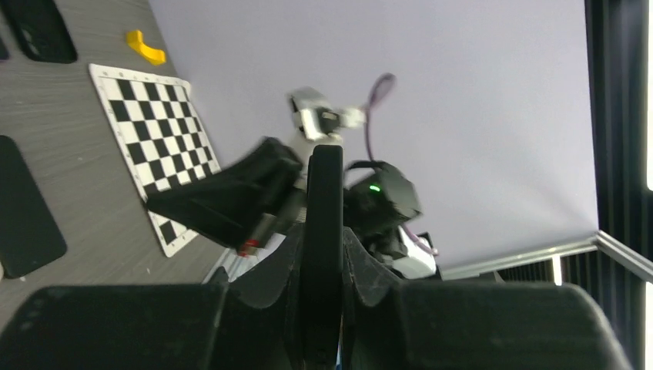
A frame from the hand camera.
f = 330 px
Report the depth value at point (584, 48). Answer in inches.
Close to 29.7 inches.
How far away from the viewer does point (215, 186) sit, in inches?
Approximately 11.1 inches.
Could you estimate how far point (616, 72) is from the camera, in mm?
It's about 2217 millimetres away.
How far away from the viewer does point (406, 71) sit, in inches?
About 31.1 inches.
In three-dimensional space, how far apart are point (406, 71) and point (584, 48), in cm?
Around 40.5 centimetres, point to point.
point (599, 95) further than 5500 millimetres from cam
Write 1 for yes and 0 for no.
0
